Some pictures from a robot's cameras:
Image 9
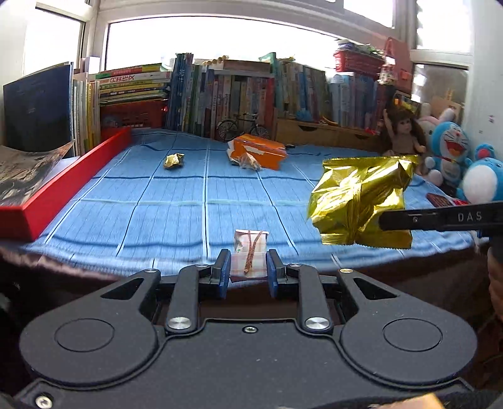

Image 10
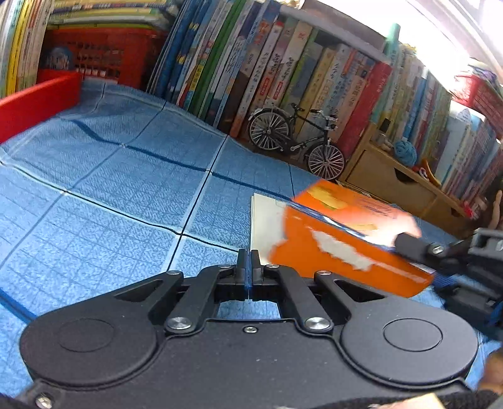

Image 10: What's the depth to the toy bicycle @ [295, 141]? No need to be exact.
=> 38 cm
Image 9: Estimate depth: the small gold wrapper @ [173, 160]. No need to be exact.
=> 49 cm
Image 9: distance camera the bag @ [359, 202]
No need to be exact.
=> 22 cm
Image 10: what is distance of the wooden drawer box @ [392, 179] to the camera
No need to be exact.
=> 39 cm
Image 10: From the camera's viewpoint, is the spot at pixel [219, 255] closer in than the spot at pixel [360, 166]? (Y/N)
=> Y
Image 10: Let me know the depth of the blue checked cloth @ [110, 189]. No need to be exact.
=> 18 cm
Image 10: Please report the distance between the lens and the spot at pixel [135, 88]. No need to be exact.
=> 30 cm
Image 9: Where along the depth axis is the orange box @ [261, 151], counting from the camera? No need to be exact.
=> 56 cm
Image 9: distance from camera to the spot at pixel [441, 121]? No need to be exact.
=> 66 cm
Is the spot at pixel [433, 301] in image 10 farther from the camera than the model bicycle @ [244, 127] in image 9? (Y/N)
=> N
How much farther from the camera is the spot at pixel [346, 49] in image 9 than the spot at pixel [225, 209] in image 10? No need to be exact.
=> 51 cm
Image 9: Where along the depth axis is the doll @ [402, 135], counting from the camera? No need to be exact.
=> 74 cm
